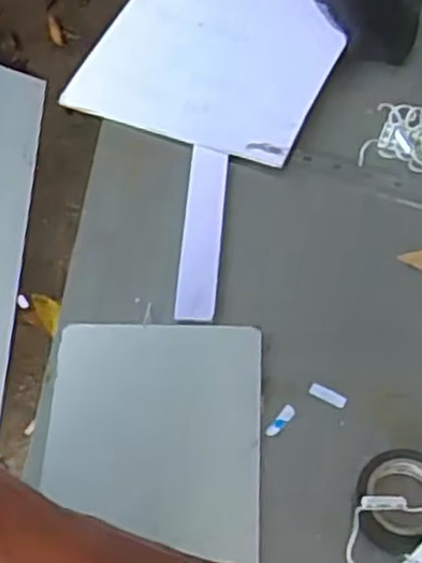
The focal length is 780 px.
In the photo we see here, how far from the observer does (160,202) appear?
0.63 meters

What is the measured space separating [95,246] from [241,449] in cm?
20.2

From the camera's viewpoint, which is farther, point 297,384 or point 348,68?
point 348,68

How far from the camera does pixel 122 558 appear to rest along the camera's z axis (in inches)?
9.98

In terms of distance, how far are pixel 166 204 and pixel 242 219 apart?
0.214 feet

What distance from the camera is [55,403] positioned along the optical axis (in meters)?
0.53

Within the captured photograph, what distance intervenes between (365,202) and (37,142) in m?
1.22

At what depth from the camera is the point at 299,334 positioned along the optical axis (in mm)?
550

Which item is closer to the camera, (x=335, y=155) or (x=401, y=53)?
(x=335, y=155)

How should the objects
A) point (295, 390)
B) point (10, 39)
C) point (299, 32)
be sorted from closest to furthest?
point (295, 390)
point (299, 32)
point (10, 39)

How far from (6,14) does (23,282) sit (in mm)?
775

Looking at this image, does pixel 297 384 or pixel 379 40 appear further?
pixel 379 40

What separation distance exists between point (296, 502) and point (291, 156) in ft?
0.92

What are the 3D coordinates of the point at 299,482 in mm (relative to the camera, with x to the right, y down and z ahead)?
(56, 129, 496)

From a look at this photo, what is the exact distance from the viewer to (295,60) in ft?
2.16

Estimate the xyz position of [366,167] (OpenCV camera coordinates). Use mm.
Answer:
(125, -92, 625)

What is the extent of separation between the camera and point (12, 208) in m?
1.67

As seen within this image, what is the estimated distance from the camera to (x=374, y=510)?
46.3 cm

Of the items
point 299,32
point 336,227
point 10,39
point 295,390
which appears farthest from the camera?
point 10,39

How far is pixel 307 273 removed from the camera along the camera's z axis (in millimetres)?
576

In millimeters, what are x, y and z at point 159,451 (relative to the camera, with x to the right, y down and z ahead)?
(-34, 112, 512)

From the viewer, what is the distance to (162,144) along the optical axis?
25.68 inches
